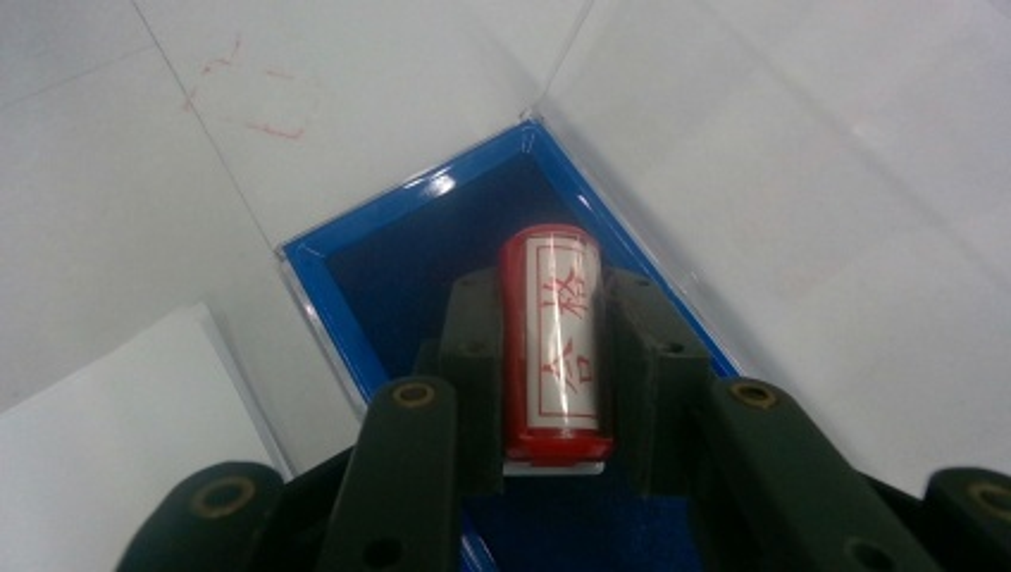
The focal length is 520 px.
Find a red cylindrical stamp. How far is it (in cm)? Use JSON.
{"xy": [549, 256], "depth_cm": 9.6}
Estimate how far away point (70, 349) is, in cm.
14.5
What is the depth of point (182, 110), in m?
0.17
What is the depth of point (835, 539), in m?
0.05
